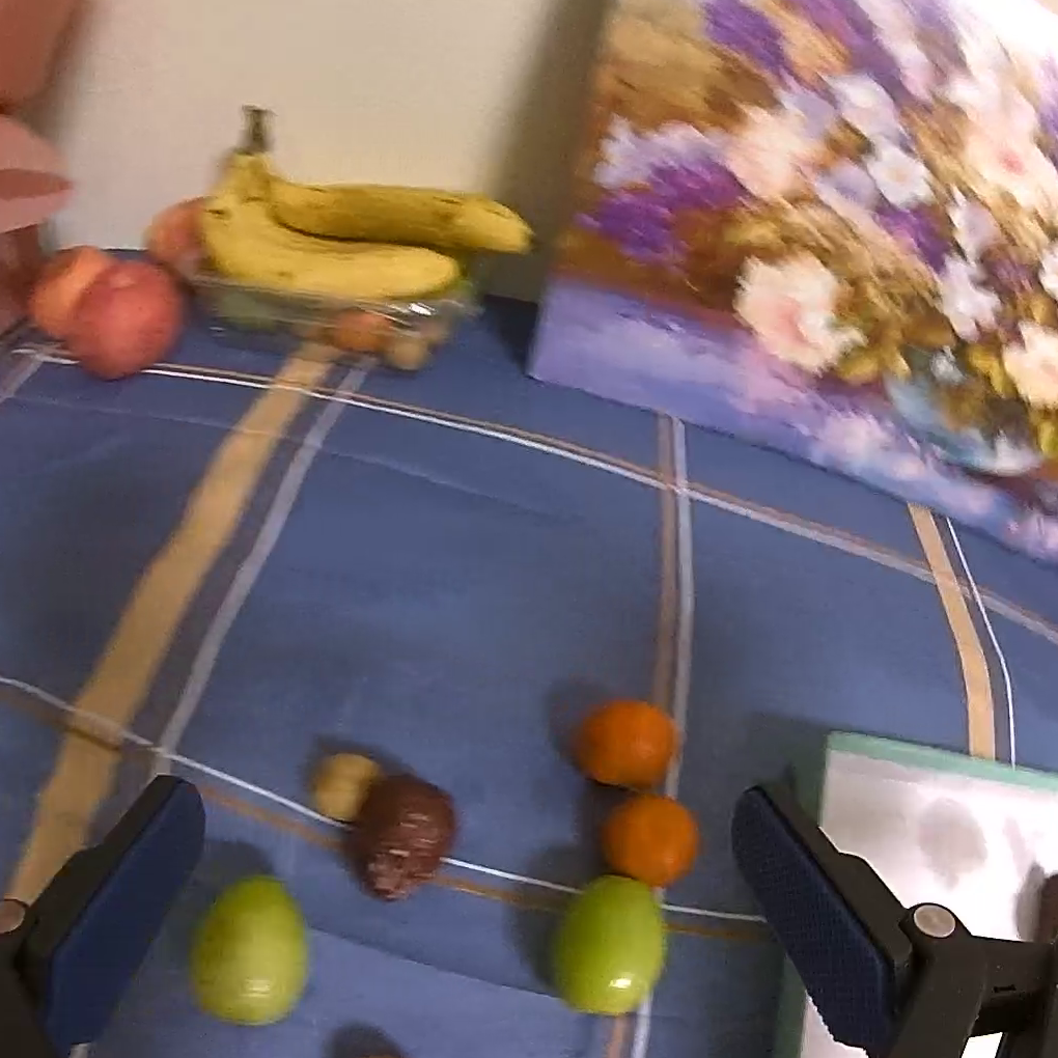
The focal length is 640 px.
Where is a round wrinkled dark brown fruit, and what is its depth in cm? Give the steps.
Position in the image: (402, 831)
Opposite edges: (357, 817), (441, 859)
Size in pixels = √((441 − 357)² + (859 − 817)²) = 94 px
Physical size ≈ 3.2 cm
Depth = focal length × physical size ÷ size in pixels = 640 × 3.2 ÷ 94 = 21.8 cm
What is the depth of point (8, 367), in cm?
34.9
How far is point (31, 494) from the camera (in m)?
0.288
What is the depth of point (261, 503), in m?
0.301
